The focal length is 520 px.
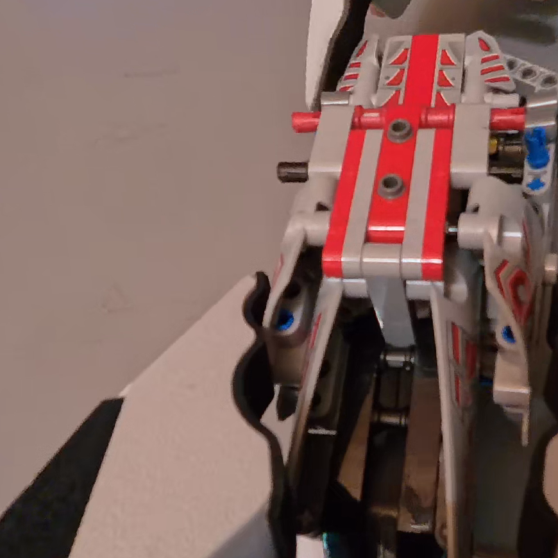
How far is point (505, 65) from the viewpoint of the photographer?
13.9 cm

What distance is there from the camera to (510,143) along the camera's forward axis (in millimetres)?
118

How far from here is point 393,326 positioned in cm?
11.2

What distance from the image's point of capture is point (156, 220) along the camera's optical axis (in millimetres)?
256

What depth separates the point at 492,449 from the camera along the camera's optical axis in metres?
0.16

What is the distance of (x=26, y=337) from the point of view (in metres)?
0.25

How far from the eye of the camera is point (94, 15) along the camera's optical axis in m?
0.34

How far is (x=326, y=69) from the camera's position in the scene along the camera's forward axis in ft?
0.53

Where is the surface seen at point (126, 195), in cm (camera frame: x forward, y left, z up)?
(26.8, 6.2, 3.6)

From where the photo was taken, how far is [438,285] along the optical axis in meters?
0.10
